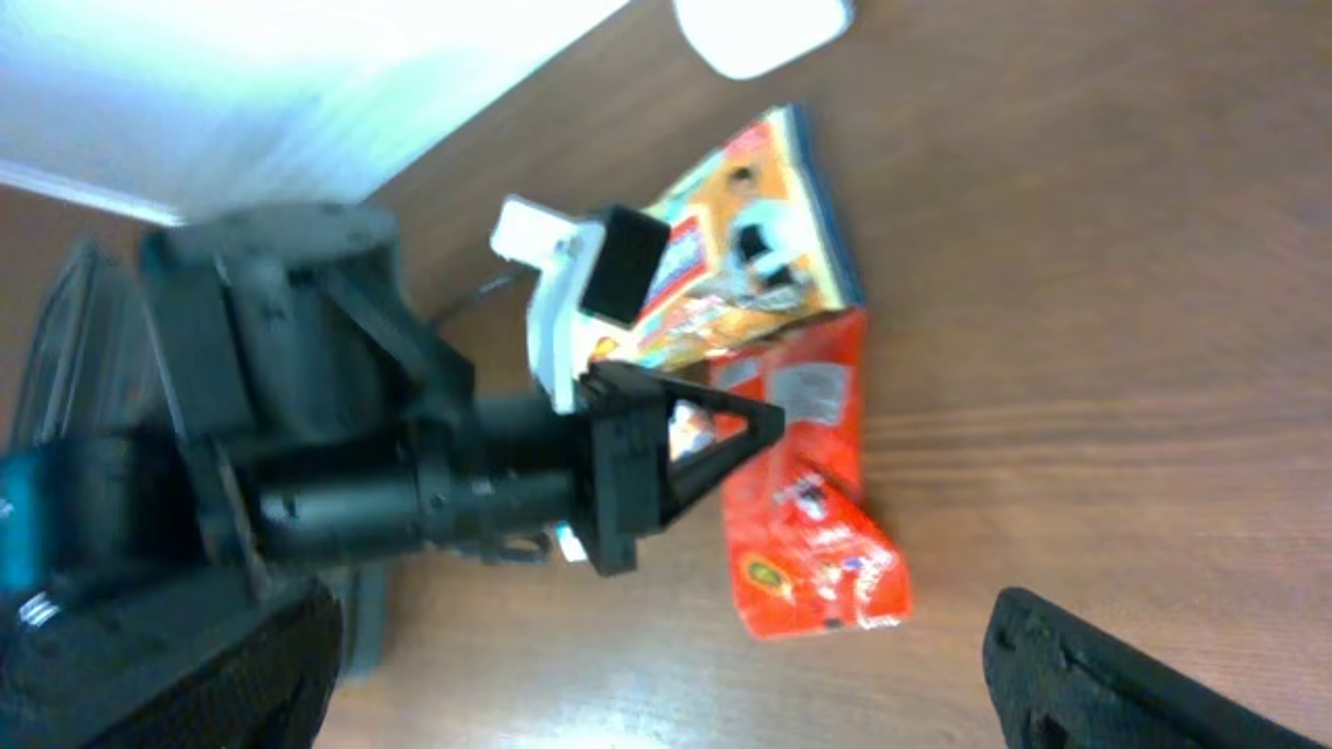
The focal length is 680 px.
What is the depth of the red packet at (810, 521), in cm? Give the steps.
Actual span ≈ 15.5 cm
Edges: (780, 340), (828, 629)
Span in pixels = √((828 − 780)² + (629 − 340)²) = 293 px
Depth = focal length × actual span / span in pixels = 680 × 15.5 / 293 = 36.0 cm
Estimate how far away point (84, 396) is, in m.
0.490
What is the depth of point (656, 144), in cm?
51.6
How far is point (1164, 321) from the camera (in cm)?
28.3
